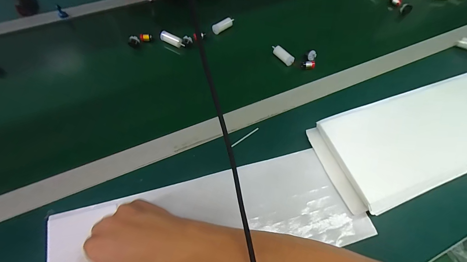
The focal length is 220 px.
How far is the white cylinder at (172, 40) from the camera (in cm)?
49.8
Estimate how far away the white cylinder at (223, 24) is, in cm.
52.3
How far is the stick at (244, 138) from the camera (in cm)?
39.0
